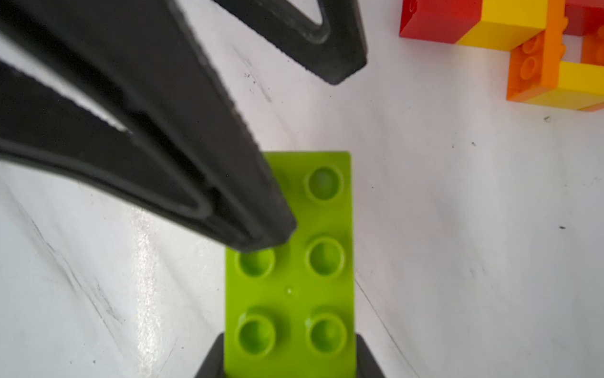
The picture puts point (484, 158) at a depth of 22.3 centimetres.
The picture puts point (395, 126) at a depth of 22.1 centimetres.
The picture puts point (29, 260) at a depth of 21.5 centimetres.
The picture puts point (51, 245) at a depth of 21.5 centimetres.
